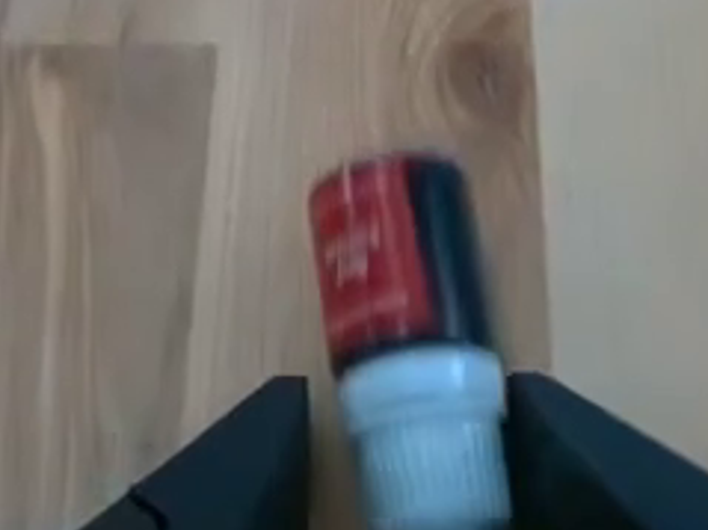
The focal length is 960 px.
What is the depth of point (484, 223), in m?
0.121
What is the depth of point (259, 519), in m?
0.072
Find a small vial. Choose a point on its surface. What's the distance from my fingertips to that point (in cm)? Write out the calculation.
Where the fingertips would meet: at (415, 423), depth ≈ 11.0 cm
Small vial: at (389, 211), depth ≈ 10.4 cm
Forward = object depth - fingertip depth = 10.4 - 11.0 = -0.6 cm
Right of the fingertips ≈ -0.3 cm
Down from the fingertips ≈ -2.4 cm
Distance = √(forward² + right² + down²) = √((-0.6)² + (-0.3)² + (-2.4)²) = 2.5 cm
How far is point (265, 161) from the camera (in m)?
0.126
